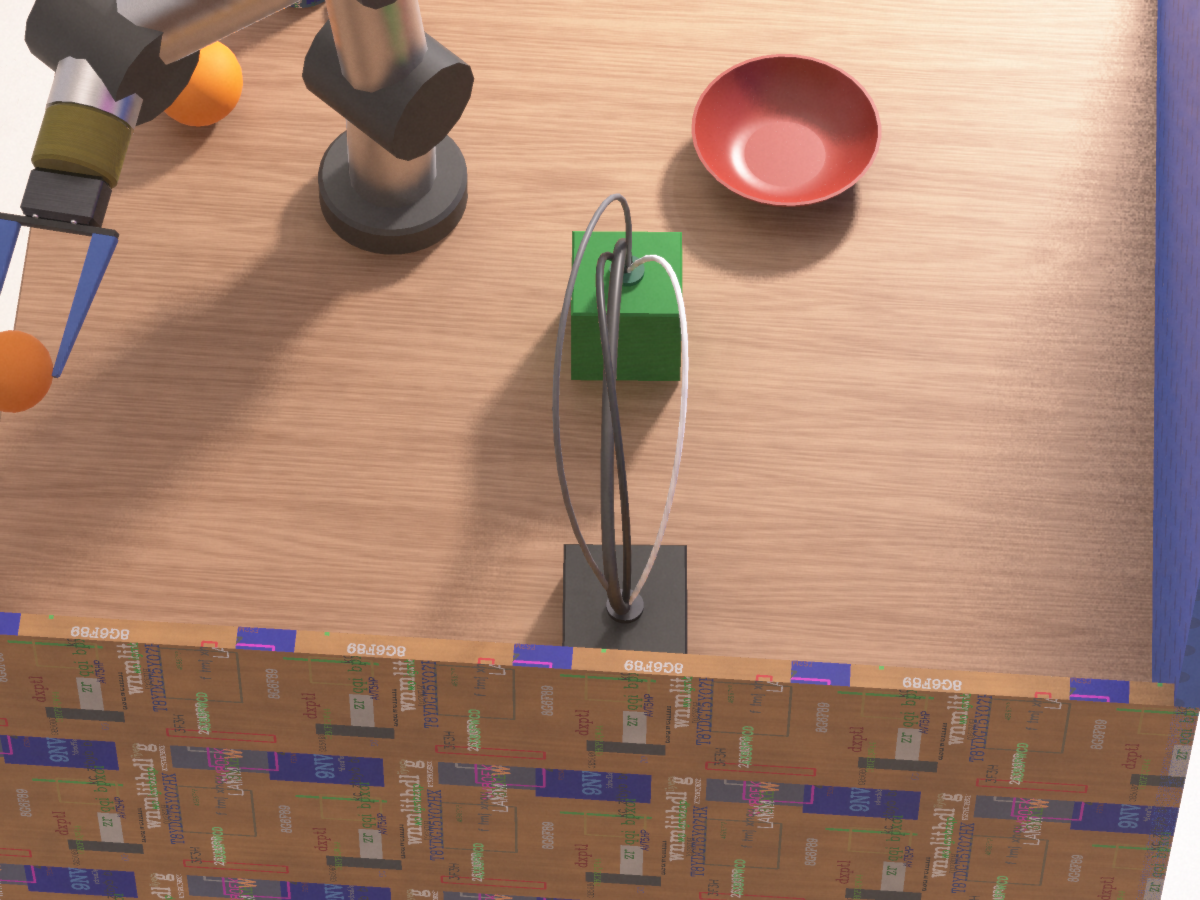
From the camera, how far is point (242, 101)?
4.375 meters

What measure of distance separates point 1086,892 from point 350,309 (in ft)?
2.596

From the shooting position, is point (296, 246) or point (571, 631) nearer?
point (571, 631)

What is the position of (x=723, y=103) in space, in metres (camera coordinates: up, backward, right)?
(0.300, -4.349, 0.107)

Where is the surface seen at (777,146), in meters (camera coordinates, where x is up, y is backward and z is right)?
(0.263, -4.347, 0.154)

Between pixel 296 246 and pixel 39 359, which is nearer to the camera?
pixel 39 359

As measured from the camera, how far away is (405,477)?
4.160 m

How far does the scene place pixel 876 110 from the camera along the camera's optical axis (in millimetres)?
4324

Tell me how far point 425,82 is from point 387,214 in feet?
0.601

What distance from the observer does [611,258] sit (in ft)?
13.441

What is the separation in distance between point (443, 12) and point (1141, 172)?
630 mm

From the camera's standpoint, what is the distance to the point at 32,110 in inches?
217.10

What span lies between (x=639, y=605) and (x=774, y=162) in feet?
1.632

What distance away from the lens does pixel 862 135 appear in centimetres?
433.1

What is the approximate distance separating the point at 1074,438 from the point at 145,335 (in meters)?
0.785

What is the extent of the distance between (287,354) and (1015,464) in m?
0.617

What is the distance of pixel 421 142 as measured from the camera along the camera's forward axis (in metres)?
4.176

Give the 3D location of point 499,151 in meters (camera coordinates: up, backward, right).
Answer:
(0.258, -4.347, -0.087)

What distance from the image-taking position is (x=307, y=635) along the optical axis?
385.9 cm

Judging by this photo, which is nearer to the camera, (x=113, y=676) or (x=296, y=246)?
(x=113, y=676)

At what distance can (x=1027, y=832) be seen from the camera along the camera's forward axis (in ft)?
13.141
